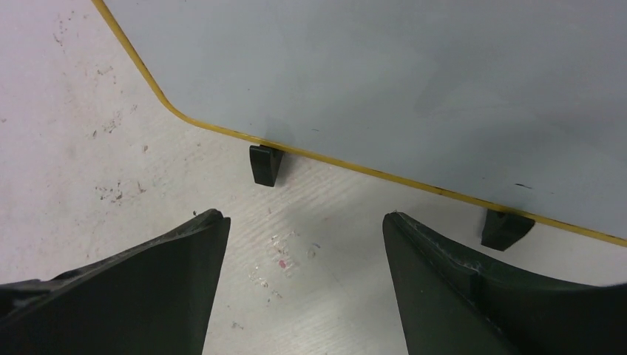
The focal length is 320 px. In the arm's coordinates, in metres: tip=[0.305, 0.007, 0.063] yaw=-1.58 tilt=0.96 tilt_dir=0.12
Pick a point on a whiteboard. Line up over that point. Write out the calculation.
Whiteboard: at (458, 94)
Going straight down, the gripper lands at: (322, 212)
Gap right in the image ≈ 0.062 m
Gap up in the image ≈ 0.046 m
Image right, in the arm's axes = (cos(yaw), sin(yaw)) = (cos(-1.58), sin(-1.58)) = (-0.009, -1.000)
Image up, in the arm's axes = (-sin(yaw), cos(yaw)) = (1.000, -0.009)
Move = gap right × image right + gap up × image up = 0.062 × (-0.009, -1.000) + 0.046 × (1.000, -0.009) = (0.045, -0.062) m
Goal = tip + move = (0.305, 0.007) + (0.045, -0.062) = (0.350, -0.055) m
Length of the move = √(0.045² + (-0.062)²) = 0.077 m
Lined up to begin with (within 0.02 m)? 0.077 ≥ 0.02, so no
